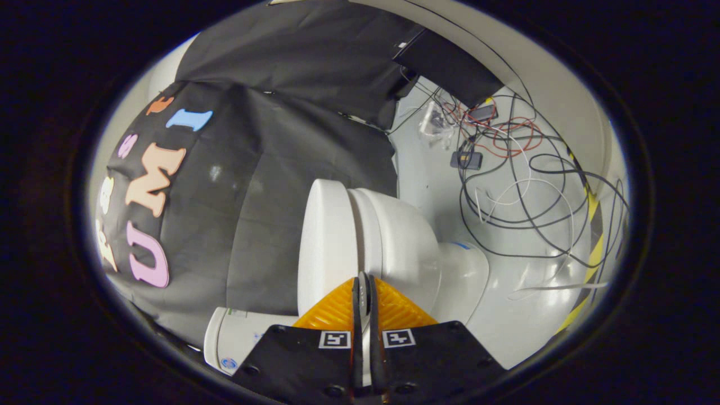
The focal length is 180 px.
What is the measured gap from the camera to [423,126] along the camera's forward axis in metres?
0.69

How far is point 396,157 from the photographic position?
0.93 metres

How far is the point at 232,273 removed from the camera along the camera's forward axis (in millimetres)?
552

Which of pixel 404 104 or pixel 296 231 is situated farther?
pixel 404 104

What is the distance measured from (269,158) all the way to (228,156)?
8.14 inches

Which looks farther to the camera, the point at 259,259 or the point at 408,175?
the point at 408,175

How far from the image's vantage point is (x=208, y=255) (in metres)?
0.52

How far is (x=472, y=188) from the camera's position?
0.44 meters

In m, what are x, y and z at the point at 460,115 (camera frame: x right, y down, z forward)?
(0.328, -0.369, 0.480)

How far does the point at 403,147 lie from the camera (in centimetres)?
86.6

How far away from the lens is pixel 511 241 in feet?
0.94

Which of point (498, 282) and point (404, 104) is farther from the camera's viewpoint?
point (404, 104)

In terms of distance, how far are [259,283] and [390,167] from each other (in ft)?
3.05

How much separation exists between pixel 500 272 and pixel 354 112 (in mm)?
1076

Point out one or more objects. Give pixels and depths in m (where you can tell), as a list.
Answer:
- pedestal (462, 278)
- tank (228, 340)
- small black box (466, 160): 0.466 m
- black cloth wall (270, 169): 0.730 m

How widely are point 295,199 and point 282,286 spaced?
426 mm

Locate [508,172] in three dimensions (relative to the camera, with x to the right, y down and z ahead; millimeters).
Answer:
(338, -100, 321)

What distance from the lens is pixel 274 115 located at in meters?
0.77
